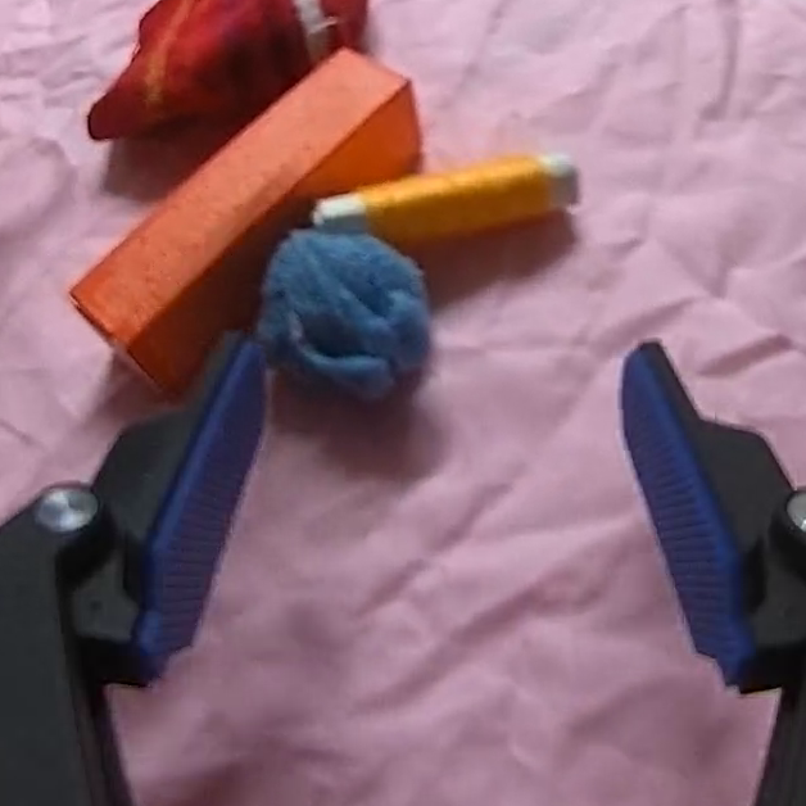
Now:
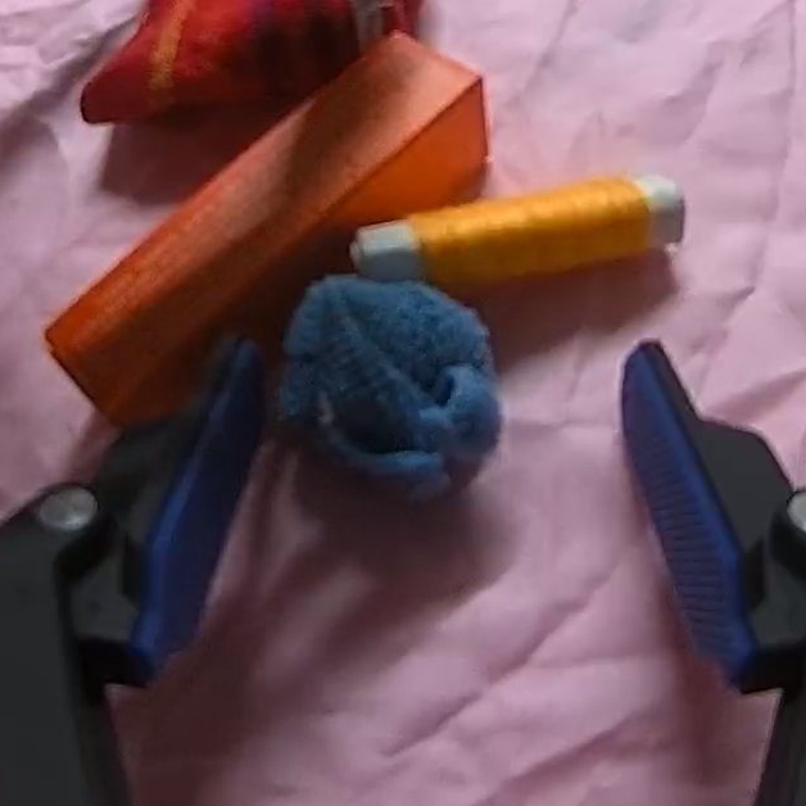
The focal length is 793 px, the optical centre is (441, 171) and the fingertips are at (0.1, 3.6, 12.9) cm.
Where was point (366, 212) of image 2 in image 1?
[323, 187]
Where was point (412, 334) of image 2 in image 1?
[360, 268]
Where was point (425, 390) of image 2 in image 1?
[371, 308]
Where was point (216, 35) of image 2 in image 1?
[194, 59]
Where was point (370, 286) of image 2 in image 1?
[327, 237]
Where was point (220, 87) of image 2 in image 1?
[200, 101]
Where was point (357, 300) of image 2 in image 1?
[317, 245]
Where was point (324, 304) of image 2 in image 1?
[291, 250]
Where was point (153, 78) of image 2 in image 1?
[147, 97]
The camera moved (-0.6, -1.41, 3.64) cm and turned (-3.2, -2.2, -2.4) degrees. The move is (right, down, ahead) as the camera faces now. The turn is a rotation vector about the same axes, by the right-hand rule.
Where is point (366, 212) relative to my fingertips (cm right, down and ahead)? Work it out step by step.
Match in image 1: (323, 187)
Lens distortion: small
With the camera's turn undone = (323, 187) rotated by (3.2, 2.2, 2.4) degrees = (354, 138)
Shift in y = 138 - 212 = -74 px
Pixels from centre = 138 - 171 = -33 px
Depth = (focal length * move down - pixels from centre * move ahead) / shift = (793 * (-1.41) - (-33) * 3.64) / (-74) = (-1118.13 - (-120.12)) / (-74) = -998.01 / (-74) = 13.5 cm
Right of the camera = (x - centre x) * depth / focal length = (366 - 441) * 13.5 / 793 = -1.3 cm
Down from the camera = (y - centre y) * depth / focal length = (212 - 171) * 13.5 / 793 = 0.7 cm
Offset = (right, down, depth) - fingertips = (-1.3, 0.7, 13.5) - (0.1, 3.6, 12.9) = (-1.4, -2.9, 0.6) cm
Would the fingertips close on that exact spot? no
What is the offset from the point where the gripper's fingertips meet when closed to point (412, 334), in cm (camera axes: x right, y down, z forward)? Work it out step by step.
Match in image 1: (360, 268)
Lens distortion: small
With the camera's turn undone = (360, 268) rotated by (3.2, 2.2, 2.4) degrees = (388, 220)
Shift in y = 220 - 334 = -114 px
Pixels from centre = 220 - 171 = 49 px
Depth = (focal length * move down - pixels from centre * move ahead) / shift = (793 * (-1.41) - 49 * 3.64) / (-114) = (-1118.13 - 178.36) / (-114) = -1296.49 / (-114) = 11.4 cm
Right of the camera = (x - centre x) * depth / focal length = (412 - 441) * 11.4 / 793 = -0.4 cm
Down from the camera = (y - centre y) * depth / focal length = (334 - 171) * 11.4 / 793 = 2.3 cm
Offset = (right, down, depth) - fingertips = (-0.4, 2.3, 11.4) - (0.1, 3.6, 12.9) = (-0.5, -1.3, -1.5) cm
Would the fingertips close on that exact spot? maybe
